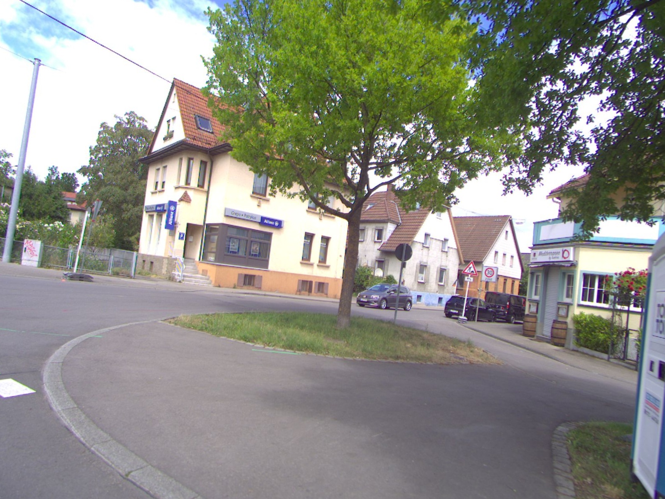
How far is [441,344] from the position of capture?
38.9ft

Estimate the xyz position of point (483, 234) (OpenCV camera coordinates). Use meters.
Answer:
(16.53, -1.55, 45.11)

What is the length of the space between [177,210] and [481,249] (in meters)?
31.4

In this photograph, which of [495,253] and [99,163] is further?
[99,163]

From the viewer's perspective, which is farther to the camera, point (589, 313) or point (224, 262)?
point (224, 262)

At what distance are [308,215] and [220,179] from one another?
6042 millimetres

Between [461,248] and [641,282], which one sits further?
[461,248]

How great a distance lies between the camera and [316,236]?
2719cm

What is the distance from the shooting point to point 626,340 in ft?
48.6

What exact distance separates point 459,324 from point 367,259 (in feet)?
54.8

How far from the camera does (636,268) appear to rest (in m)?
15.0

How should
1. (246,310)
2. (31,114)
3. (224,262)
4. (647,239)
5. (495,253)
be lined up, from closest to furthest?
(246,310) < (647,239) < (31,114) < (224,262) < (495,253)

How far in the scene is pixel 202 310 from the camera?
11585mm

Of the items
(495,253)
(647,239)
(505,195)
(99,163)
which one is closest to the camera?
(505,195)

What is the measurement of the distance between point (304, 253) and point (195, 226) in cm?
701

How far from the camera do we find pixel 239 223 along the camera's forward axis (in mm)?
23374

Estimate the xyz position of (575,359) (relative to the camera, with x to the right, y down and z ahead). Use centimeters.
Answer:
(805, 352, 1351)

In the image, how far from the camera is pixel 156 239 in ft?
86.6

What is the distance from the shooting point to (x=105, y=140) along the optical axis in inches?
1806

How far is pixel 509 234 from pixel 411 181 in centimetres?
4133

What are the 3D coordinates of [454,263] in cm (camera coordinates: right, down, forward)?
(1135, 131, 3837)

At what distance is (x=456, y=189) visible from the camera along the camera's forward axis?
9.73 m

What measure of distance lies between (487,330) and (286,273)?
12253 mm
